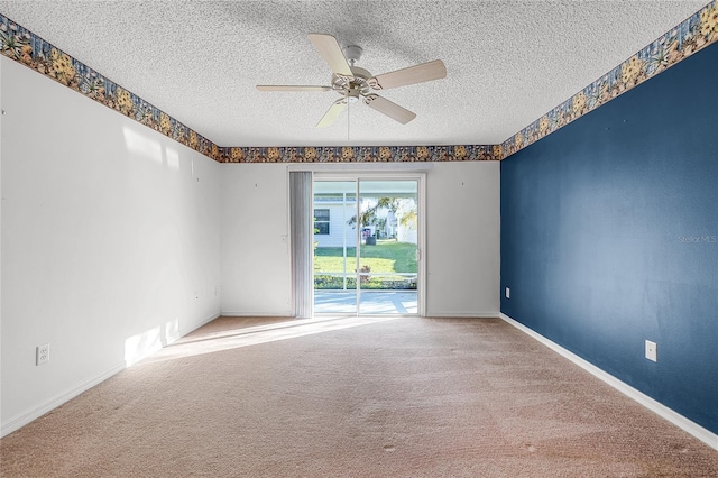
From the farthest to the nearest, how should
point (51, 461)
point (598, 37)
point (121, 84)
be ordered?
point (121, 84) > point (598, 37) > point (51, 461)

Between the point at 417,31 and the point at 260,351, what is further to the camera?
the point at 260,351

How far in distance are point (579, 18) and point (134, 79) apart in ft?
10.5

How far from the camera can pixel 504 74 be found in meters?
2.61

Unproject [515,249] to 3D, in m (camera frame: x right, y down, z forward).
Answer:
(1.99, 0.14, 4.28)

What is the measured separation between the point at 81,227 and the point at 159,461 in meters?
1.77

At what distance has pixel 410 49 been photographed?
2.25 m

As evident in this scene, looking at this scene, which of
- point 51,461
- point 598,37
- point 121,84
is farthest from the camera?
point 121,84

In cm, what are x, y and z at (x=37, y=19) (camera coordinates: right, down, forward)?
(-191, -131, 200)

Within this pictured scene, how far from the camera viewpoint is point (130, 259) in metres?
3.03

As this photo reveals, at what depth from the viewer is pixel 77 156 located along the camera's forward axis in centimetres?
246

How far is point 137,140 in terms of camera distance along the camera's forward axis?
312 cm

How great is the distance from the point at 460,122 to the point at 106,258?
12.0ft

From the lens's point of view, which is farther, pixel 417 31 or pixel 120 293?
pixel 120 293

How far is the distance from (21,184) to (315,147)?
10.7ft

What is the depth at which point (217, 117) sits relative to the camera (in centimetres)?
359

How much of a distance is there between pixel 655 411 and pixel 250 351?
3.24m

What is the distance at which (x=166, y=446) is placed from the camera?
6.15ft

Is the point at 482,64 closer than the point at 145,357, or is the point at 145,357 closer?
the point at 482,64

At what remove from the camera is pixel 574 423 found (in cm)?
206

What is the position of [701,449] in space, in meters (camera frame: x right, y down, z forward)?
(1.86, 1.14, 1.82)

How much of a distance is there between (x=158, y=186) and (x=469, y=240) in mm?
3890

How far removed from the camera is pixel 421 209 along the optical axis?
4.80 metres
